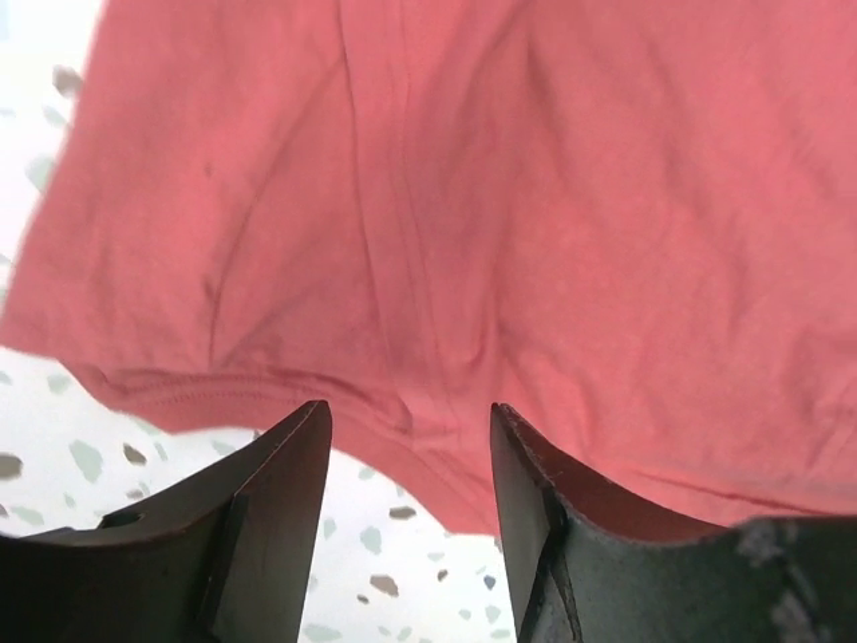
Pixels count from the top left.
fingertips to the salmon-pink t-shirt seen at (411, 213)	8.9 cm.
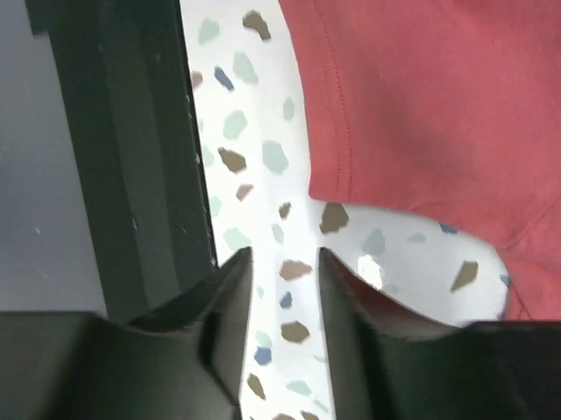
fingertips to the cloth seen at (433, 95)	9.8 cm.
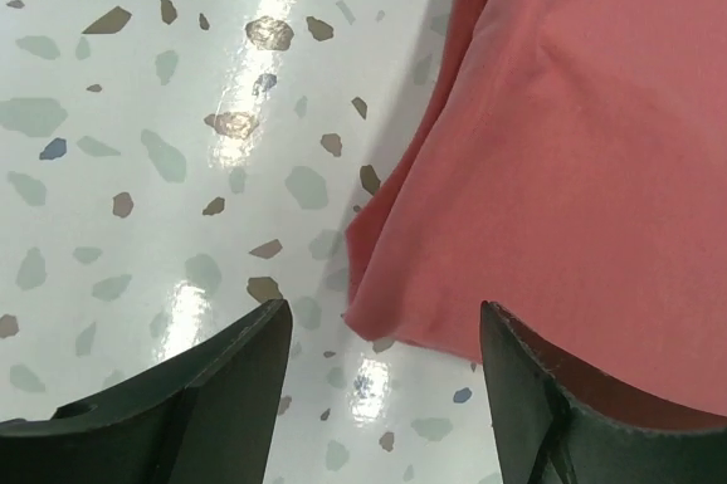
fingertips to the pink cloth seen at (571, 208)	11.4 cm.
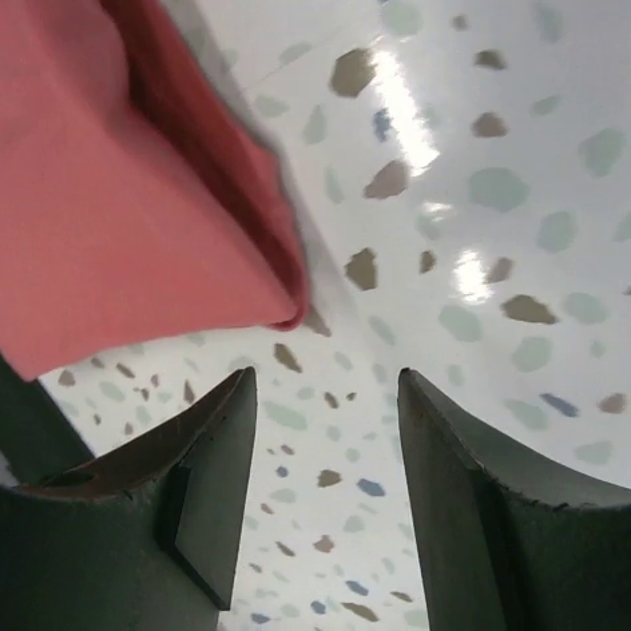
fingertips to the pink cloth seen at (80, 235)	16.2 cm.
